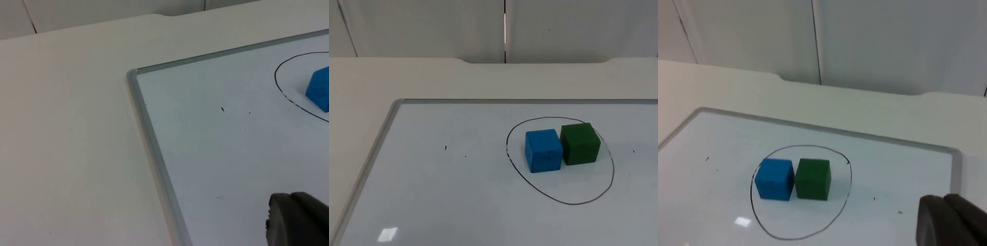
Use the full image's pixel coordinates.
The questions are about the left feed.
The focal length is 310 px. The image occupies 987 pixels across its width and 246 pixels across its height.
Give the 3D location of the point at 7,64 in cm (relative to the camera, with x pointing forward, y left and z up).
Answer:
(62.4, 31.1, 12.5)

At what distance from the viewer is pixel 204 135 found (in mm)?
491

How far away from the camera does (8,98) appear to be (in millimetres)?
560

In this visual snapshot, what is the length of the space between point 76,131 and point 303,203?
44.3cm

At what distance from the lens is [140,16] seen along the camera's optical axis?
732 millimetres

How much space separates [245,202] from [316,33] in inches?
17.08

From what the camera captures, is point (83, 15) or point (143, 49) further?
point (83, 15)

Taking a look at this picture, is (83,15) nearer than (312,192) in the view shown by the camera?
No

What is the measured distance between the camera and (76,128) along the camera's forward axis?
0.509 meters

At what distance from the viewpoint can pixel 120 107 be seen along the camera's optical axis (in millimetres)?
539

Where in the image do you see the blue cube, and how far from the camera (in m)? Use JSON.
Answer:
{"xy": [320, 89], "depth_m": 0.509}

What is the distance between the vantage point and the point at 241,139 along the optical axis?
0.484 m

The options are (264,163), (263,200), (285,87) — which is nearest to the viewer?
(263,200)

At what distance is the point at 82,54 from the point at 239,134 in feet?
1.173

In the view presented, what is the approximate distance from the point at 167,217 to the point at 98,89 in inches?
10.90

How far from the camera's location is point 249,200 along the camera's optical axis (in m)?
0.416

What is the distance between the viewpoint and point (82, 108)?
0.540 m

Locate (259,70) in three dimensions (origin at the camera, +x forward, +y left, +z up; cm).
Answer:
(59.0, -17.4, 10.9)
